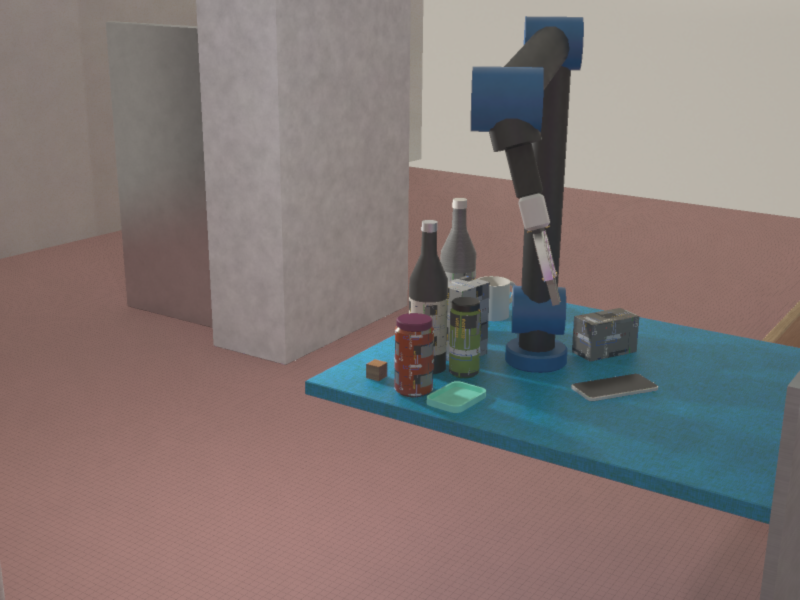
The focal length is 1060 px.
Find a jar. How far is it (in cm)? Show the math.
Location: (464, 337)
Edges: (463, 378), (466, 297)
Apparent size = √((466 - 463)² + (378 - 297)²) = 81 px
Physical size ≈ 16.0 cm
Distance = focal length × physical size / apparent size = 1060 × 16.0 / 81 = 209.4 cm
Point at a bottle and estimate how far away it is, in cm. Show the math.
Location: (431, 292)
Edges: (409, 297), (447, 297)
Apparent size = 447 - 409 = 38 px
Physical size ≈ 7.4 cm
Distance = focal length × physical size / apparent size = 1060 × 7.4 / 38 = 206.4 cm
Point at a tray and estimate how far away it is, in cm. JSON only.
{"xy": [456, 397], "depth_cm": 198.7}
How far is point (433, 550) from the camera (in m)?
2.686
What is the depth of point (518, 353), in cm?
211.9
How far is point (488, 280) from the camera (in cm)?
245.3
